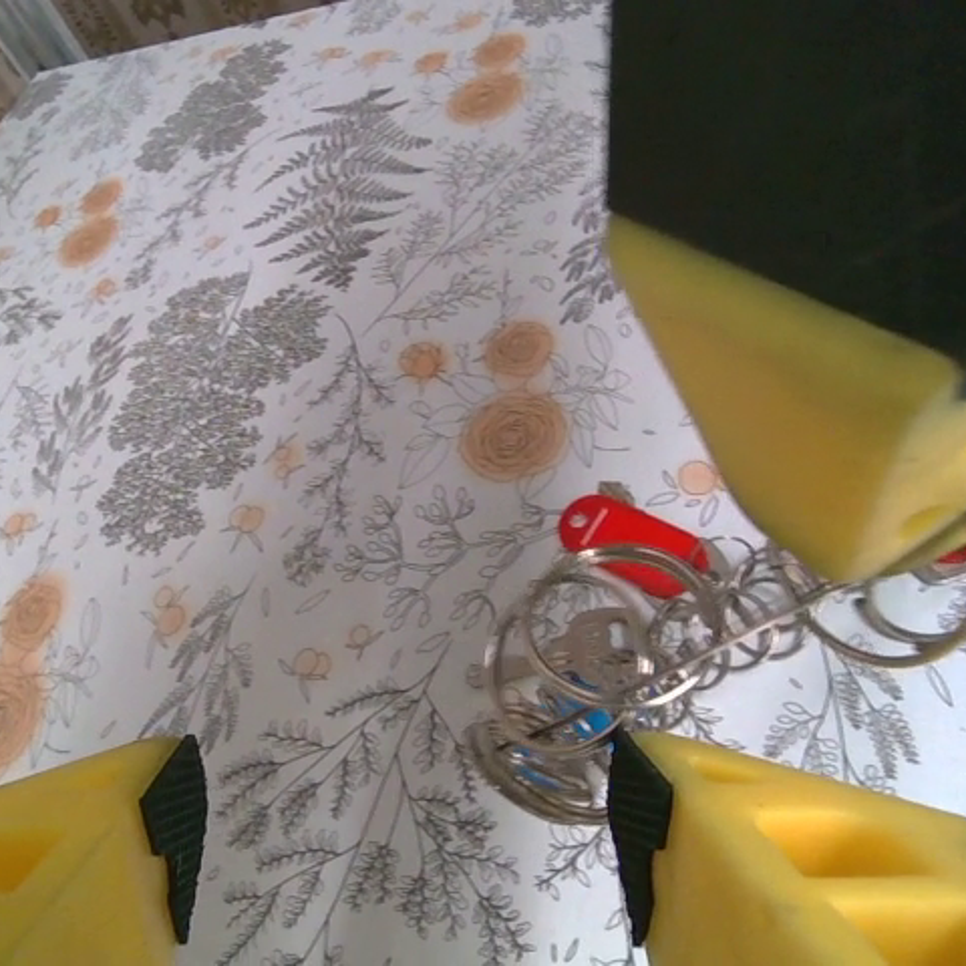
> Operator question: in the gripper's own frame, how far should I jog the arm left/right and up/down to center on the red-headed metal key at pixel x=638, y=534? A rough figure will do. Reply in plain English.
To line the gripper up with the red-headed metal key at pixel x=638, y=534 in its own frame, it should move 7 cm right and 5 cm down.
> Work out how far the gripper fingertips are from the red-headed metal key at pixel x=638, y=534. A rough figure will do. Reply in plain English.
The gap from the gripper tips to the red-headed metal key at pixel x=638, y=534 is around 17 cm.
